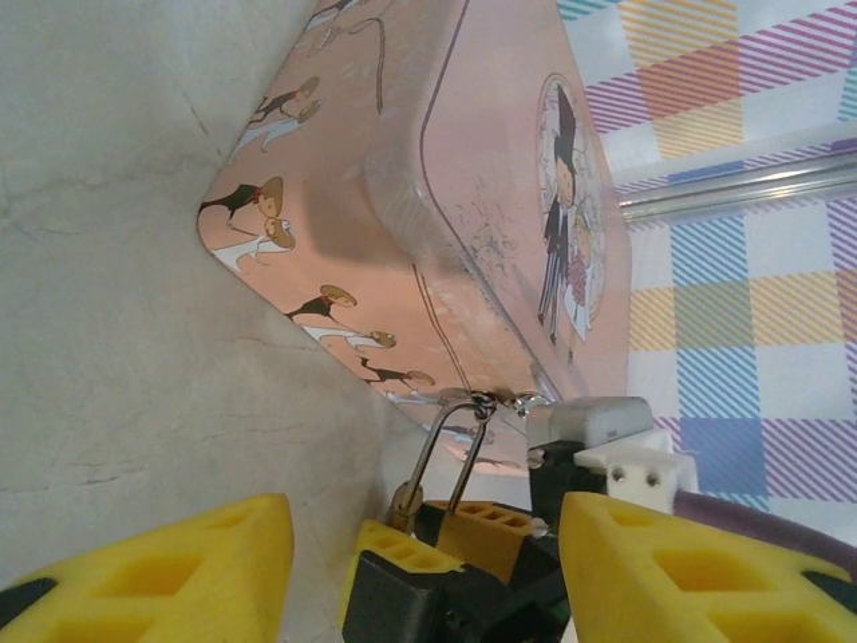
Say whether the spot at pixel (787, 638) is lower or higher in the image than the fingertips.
lower
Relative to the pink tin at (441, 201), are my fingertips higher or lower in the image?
lower
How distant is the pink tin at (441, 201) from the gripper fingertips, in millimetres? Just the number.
79
